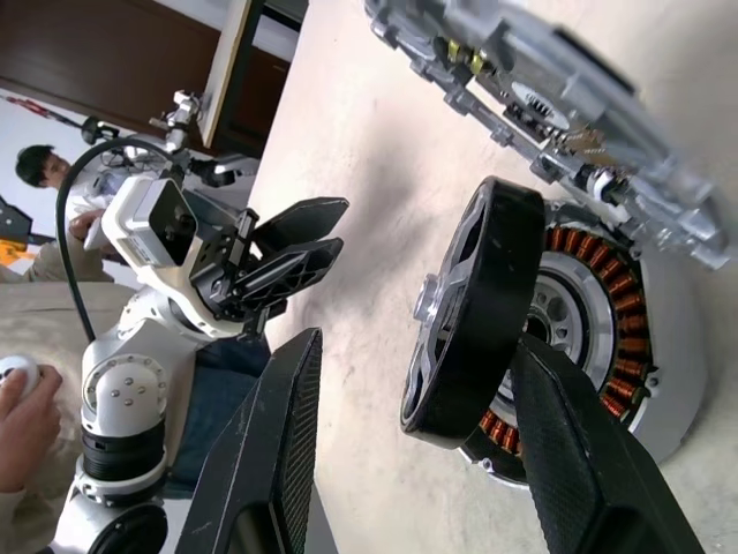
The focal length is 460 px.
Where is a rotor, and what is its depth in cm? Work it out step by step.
Position in the image: (472, 313)
Edges: (428, 441), (514, 183)
Size in the image = sqrt((514 - 428)^2 + (441 - 183)^2) = 272 px
Real size ≈ 5.8 cm
Depth = focal length * real size / size in the image = 460 * 5.8 / 272 = 9.8 cm
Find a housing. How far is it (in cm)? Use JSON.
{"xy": [678, 349], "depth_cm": 12.5}
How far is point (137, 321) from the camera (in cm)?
30.6
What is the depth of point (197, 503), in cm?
6.0
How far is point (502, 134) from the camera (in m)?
0.137
